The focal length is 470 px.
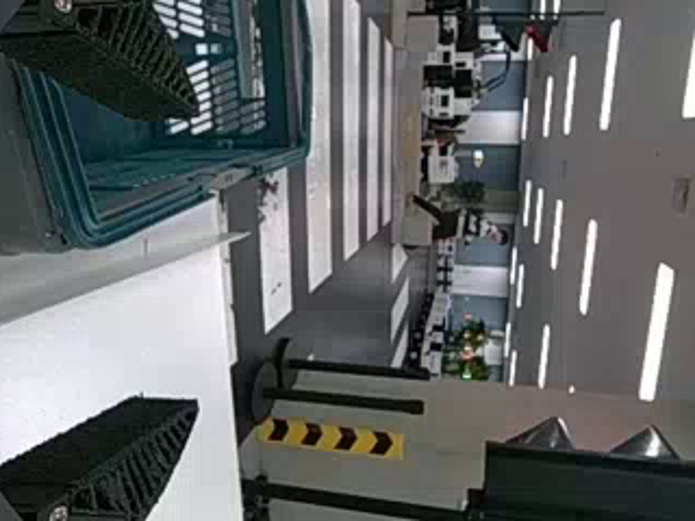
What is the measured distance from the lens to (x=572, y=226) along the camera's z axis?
7.056 metres

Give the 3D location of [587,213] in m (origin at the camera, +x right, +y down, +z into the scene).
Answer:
(3.259, -0.635, 6.176)

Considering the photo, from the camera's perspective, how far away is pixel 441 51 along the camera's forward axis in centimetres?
829.4

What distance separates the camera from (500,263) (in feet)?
40.092

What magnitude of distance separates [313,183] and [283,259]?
0.700 meters

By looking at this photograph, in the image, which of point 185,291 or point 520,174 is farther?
point 520,174

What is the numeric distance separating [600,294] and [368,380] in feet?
11.810

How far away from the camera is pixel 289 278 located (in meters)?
2.962

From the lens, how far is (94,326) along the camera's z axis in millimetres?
420

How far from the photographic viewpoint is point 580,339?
6080mm

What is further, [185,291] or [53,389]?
[185,291]

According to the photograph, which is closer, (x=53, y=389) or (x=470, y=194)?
(x=53, y=389)

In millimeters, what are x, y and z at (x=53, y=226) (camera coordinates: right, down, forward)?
(-120, -14, 200)

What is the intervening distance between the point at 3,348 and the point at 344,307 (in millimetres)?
3960

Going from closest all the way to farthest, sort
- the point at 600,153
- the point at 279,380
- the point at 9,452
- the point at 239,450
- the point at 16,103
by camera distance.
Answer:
the point at 16,103 → the point at 9,452 → the point at 239,450 → the point at 279,380 → the point at 600,153

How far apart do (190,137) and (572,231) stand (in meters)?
7.502

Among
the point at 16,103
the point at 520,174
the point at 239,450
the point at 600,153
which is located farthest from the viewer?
the point at 520,174

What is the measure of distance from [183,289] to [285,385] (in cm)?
247.0

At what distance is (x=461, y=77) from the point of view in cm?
886.5

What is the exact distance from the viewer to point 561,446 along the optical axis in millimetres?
1674

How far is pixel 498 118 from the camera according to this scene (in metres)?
11.790

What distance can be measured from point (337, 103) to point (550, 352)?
616.5 centimetres

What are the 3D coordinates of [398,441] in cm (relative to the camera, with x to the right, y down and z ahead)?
(26.8, 93.6, 241.8)
